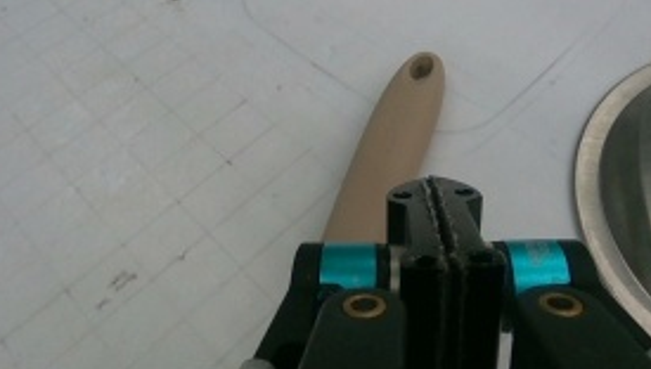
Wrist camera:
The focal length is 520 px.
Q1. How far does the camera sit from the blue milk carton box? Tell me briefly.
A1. I can't find the blue milk carton box in this picture.

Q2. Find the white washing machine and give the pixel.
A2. I'd need a view that shows the white washing machine, and this one doesn't.

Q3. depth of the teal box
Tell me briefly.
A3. There isn't a teal box in this view.

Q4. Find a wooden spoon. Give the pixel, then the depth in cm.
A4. (384,140), 17.8 cm

